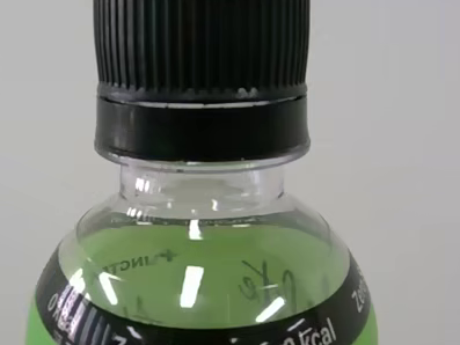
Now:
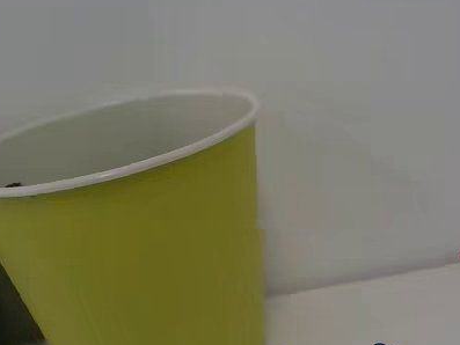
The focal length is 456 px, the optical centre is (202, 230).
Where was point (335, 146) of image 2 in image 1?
out of view
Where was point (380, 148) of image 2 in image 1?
out of view
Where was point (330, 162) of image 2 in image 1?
out of view
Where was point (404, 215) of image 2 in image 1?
out of view
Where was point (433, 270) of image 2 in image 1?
out of view
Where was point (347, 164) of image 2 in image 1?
out of view
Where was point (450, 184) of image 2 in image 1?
out of view
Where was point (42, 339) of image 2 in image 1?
out of view
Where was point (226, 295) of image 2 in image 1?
out of view
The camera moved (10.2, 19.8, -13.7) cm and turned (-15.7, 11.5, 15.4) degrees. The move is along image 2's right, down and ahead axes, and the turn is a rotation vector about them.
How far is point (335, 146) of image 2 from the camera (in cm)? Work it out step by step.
In image 1: out of view, so can't triangulate
Depth by eye ≈ 41.7 cm
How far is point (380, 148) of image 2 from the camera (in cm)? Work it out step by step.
In image 1: out of view, so can't triangulate
Depth by eye ≈ 42.1 cm
